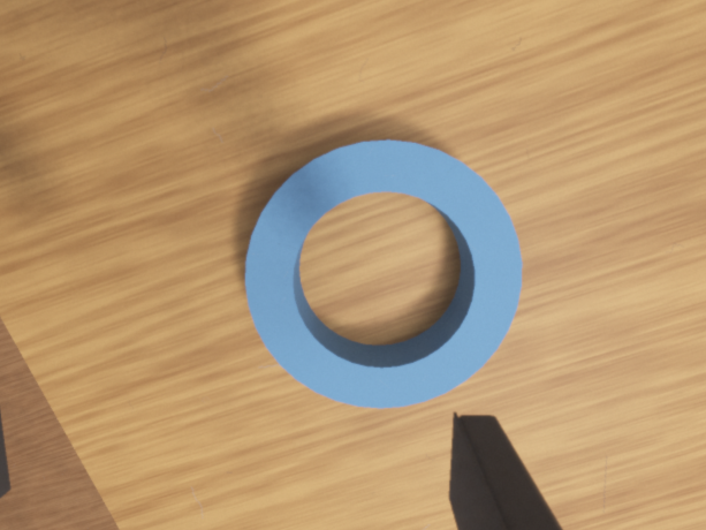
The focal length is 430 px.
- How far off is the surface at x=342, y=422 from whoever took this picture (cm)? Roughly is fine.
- Close to 22 cm.
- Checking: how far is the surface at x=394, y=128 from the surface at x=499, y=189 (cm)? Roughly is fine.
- Estimated: 5 cm.
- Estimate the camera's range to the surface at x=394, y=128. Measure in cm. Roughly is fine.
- I'd say 19 cm.
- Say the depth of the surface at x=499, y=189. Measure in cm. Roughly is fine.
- 19 cm or so.
